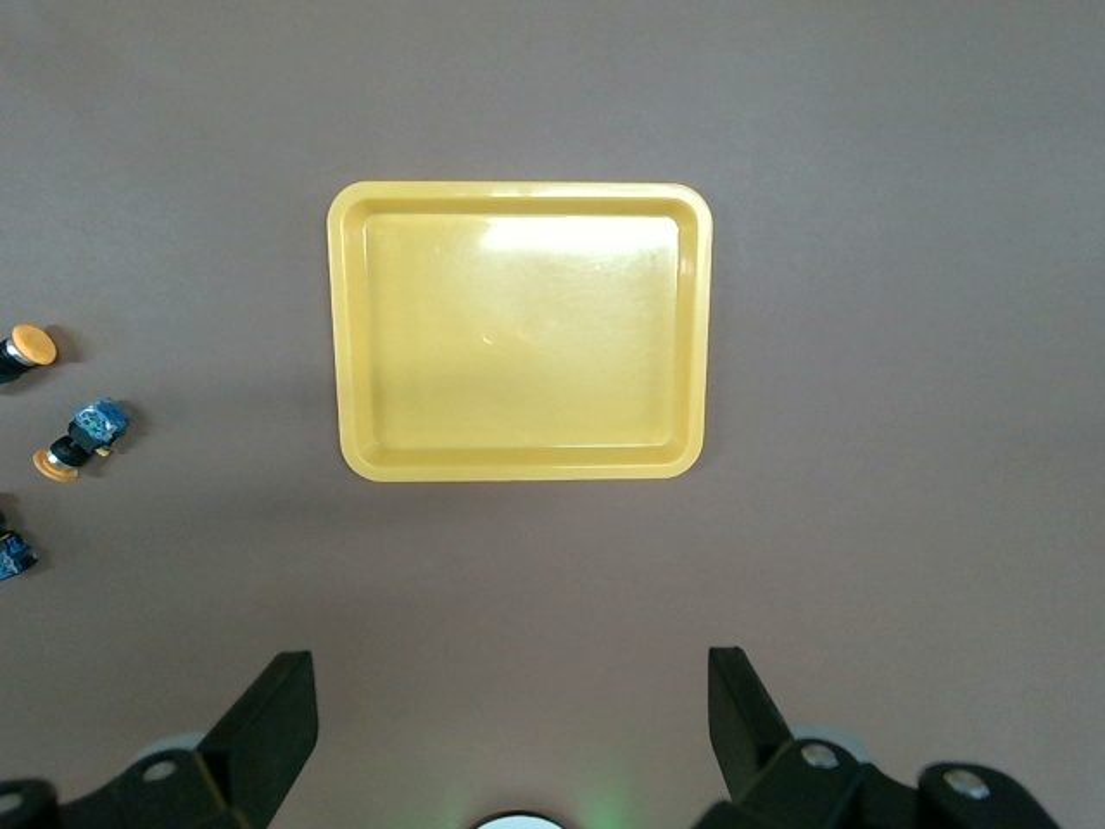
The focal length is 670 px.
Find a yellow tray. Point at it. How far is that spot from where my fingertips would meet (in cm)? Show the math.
Where the fingertips would meet: at (512, 660), depth ≈ 16.4 cm
Yellow tray: at (518, 461), depth ≈ 62.4 cm
Ahead = object depth - fingertip depth = 62.4 - 16.4 = 46.0 cm
Right of the fingertips ≈ -2.4 cm
Down from the fingertips ≈ -1.8 cm
Distance = √(ahead² + right² + down²) = √(46.0² + (-2.4)² + (-1.8)²) = 46.1 cm
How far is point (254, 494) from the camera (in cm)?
64.0
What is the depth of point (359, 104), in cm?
57.5
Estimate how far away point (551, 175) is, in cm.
59.2
